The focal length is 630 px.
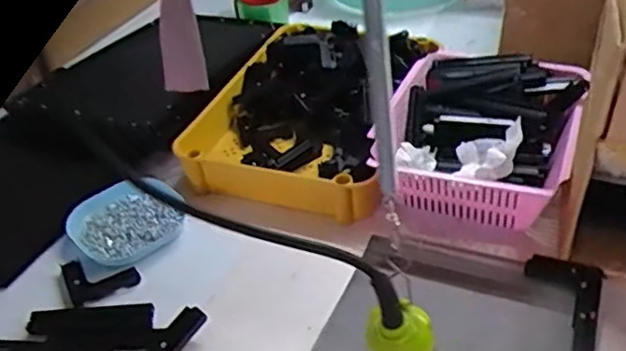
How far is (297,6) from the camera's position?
4.099 ft

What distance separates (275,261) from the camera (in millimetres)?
676

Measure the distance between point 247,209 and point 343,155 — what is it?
149 mm

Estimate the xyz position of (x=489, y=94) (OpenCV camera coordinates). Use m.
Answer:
(0.225, -0.103, 0.808)

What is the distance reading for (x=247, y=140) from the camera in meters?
0.918

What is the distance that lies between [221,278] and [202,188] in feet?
0.493

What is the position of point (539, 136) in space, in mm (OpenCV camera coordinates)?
(283, -48, 788)

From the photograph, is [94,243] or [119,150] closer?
[94,243]

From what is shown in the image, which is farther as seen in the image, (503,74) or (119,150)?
(119,150)

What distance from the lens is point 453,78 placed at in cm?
82.9

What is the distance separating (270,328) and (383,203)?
0.201 metres

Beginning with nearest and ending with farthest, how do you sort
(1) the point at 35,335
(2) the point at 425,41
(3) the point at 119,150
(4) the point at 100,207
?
(1) the point at 35,335
(4) the point at 100,207
(3) the point at 119,150
(2) the point at 425,41

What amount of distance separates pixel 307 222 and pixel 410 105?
0.201 metres

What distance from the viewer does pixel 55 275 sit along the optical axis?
72.0cm

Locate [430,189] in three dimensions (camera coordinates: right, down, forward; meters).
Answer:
(0.131, 0.016, 0.705)

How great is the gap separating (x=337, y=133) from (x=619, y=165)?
15.62 inches

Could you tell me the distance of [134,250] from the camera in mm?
744

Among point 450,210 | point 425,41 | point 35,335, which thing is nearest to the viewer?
point 35,335

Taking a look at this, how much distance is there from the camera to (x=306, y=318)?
63.7cm

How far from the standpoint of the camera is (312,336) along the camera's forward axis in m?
0.632

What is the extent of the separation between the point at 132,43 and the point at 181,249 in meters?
0.537

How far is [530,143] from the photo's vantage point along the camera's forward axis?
2.602 ft

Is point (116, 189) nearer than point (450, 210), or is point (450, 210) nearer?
point (450, 210)
